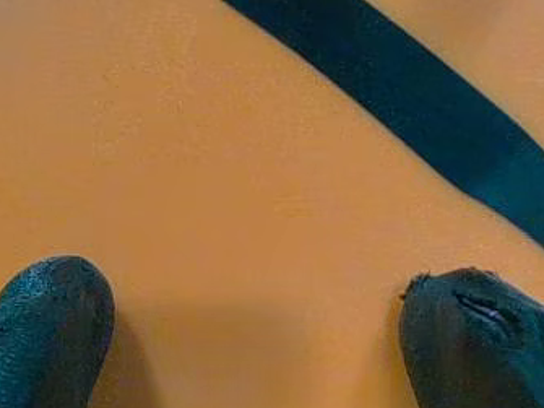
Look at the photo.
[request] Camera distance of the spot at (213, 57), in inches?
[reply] 5.1 in
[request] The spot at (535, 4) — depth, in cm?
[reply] 13.7 cm
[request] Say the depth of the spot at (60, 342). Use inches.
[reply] 3.0 in
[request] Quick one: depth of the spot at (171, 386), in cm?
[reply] 10.4 cm
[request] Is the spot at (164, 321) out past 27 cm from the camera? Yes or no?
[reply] no
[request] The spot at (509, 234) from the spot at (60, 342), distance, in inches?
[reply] 3.1 in
